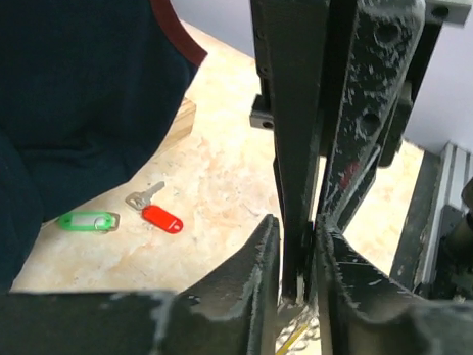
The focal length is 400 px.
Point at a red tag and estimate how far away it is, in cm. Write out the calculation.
Position in the image: (153, 214)
Opposite edges: (143, 208), (181, 229)
Size in pixels = √((181 - 143)² + (229 - 208)²) = 43 px
True size ≈ 4.8 cm
Depth = focal length · true size / size in pixels = 400 · 4.8 / 43 = 44.7 cm
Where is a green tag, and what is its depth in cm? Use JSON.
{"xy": [74, 221], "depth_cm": 39.9}
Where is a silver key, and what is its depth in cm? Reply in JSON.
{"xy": [138, 201], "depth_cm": 44.8}
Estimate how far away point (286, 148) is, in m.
0.151
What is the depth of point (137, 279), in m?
0.383
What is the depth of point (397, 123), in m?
0.179
